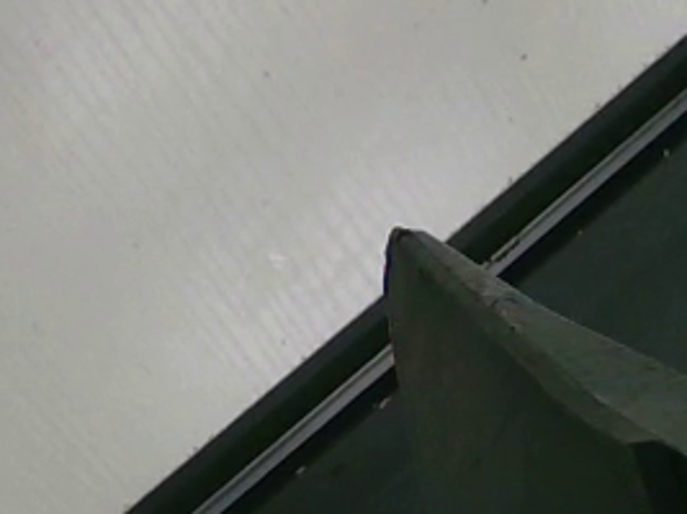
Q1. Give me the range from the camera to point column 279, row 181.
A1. The estimated depth of point column 279, row 181 from the camera is 336 mm.

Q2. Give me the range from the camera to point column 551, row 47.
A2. The estimated depth of point column 551, row 47 from the camera is 375 mm.

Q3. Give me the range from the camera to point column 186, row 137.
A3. The estimated depth of point column 186, row 137 from the camera is 312 mm.

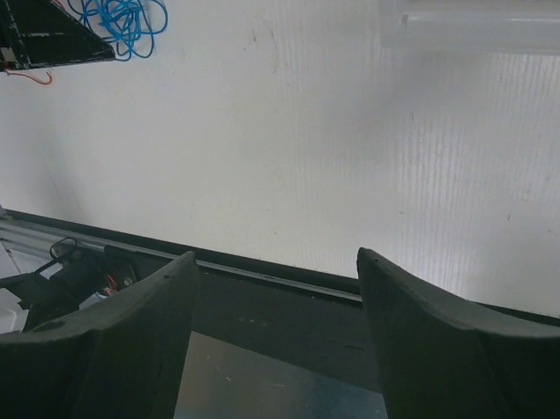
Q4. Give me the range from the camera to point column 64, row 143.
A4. The estimated depth of point column 64, row 143 from the camera is 462 mm.

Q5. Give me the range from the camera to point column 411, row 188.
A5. The estimated depth of point column 411, row 188 from the camera is 283 mm.

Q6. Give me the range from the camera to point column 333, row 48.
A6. The estimated depth of point column 333, row 48 from the camera is 259 mm.

